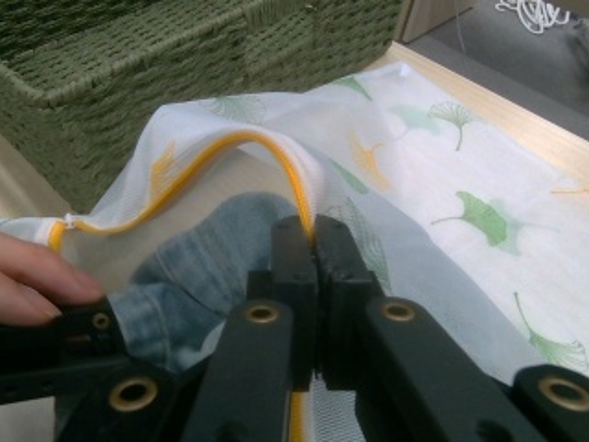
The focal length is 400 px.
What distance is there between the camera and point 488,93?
433 millimetres

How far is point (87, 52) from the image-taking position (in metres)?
0.410

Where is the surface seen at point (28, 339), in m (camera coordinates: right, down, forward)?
(-0.072, 0.032, 0.104)

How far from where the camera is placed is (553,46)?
183.4 centimetres

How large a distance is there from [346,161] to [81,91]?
0.701 ft

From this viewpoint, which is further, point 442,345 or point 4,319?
point 4,319

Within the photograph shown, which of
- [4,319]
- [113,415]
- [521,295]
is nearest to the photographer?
[113,415]

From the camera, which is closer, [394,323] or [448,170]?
[394,323]

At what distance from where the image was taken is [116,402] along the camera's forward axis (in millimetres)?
52

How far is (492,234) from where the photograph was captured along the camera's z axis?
1.049 feet

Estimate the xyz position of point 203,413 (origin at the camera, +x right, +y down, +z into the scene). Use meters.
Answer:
(-0.011, 0.023, 0.047)

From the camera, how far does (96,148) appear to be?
23.3 cm

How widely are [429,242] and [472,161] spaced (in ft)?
0.350

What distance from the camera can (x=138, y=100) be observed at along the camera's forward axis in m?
0.237

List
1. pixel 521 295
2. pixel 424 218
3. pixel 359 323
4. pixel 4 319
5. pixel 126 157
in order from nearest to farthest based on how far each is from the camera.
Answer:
pixel 359 323 → pixel 4 319 → pixel 126 157 → pixel 521 295 → pixel 424 218

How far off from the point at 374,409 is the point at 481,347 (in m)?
0.225

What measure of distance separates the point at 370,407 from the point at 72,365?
0.091 metres

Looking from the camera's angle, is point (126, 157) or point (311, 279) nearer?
point (311, 279)

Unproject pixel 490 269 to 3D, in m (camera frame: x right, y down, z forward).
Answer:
(0.143, 0.036, 0.300)

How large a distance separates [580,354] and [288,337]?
285 millimetres

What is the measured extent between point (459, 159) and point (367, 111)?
0.095 meters

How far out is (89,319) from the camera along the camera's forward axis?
0.406 ft

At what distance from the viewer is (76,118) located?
212 mm
